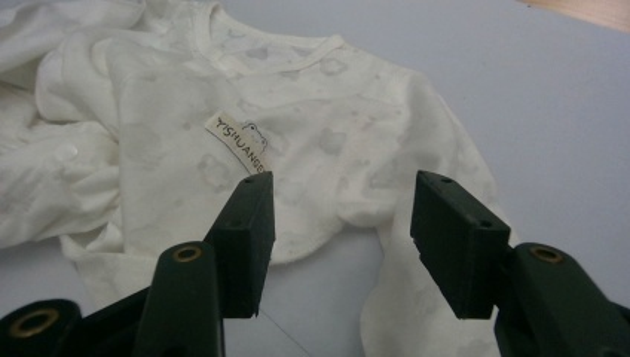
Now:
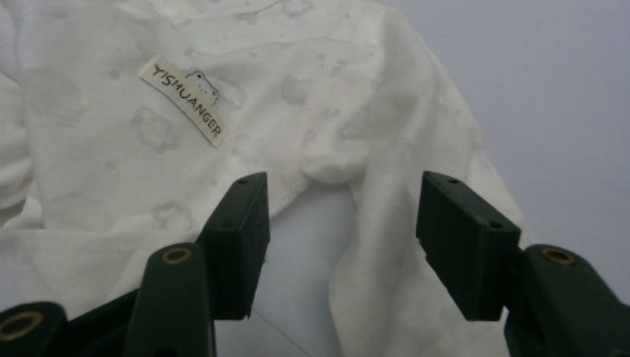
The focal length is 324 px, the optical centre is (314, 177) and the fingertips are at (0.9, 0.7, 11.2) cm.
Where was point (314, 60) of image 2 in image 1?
[348, 115]
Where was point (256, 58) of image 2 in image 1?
[299, 113]
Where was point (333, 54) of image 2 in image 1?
[365, 111]
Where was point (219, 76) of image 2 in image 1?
[267, 127]
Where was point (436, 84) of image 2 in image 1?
[456, 143]
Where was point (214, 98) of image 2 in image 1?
[263, 147]
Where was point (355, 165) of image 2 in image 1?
[384, 212]
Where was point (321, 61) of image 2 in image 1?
[355, 117]
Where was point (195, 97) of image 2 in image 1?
[248, 146]
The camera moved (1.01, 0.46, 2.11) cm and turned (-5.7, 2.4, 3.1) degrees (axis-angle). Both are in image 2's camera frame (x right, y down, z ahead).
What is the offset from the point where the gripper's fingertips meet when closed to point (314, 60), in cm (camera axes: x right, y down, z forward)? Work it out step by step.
Match in image 1: (348, 115)
Lens distortion: small
Corrected for the turn = (348, 115) rotated by (5.7, -2.4, -3.1) degrees = (331, 80)
Shift in y = 80 − 60 = 20 px
Pixels from centre = 80 − 177 = -97 px
Depth = (focal length × move down − pixels from centre × move ahead) ÷ shift = (324 × 0.46 − (-97) × 2.11) ÷ 20 = (149.04 − (-204.67)) ÷ 20 = 353.71 ÷ 20 = 17.7 cm
Right of the camera = (x − centre x) × depth ÷ focal length = (314 − 314) × 17.7 ÷ 324 = 0.0 cm
Down from the camera = (y − centre y) × depth ÷ focal length = (60 − 177) × 17.7 ÷ 324 = -6.4 cm
Offset = (right, down, depth) − fingertips = (0.0, -6.4, 17.7) − (0.9, 0.7, 11.2) = (-0.9, -7.1, 6.5) cm
Would closing now pinch that exact spot? no
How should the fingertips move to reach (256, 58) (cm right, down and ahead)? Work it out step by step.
Match in image 1: (299, 113)
Lens distortion: small
Corrected for the turn = (299, 113) rotated by (5.7, -2.4, -3.1) degrees = (280, 80)
Shift in x = 280 − 256 = 24 px
Pixels from centre = 280 − 314 = -34 px
Depth = (focal length × move right − pixels from centre × move ahead) ÷ shift = (324 × 1.01 − (-34) × 2.11) ÷ 24 = (327.24 − (-71.74)) ÷ 24 = 398.98 ÷ 24 = 16.6 cm
Right of the camera = (x − centre x) × depth ÷ focal length = (256 − 314) × 16.6 ÷ 324 = -3.0 cm
Down from the camera = (y − centre y) × depth ÷ focal length = (58 − 177) × 16.6 ÷ 324 = -6.1 cm
Offset = (right, down, depth) − fingertips = (-3.0, -6.1, 16.6) − (0.9, 0.7, 11.2) = (-3.9, -6.8, 5.4) cm
Would closing now pinch that exact spot? no
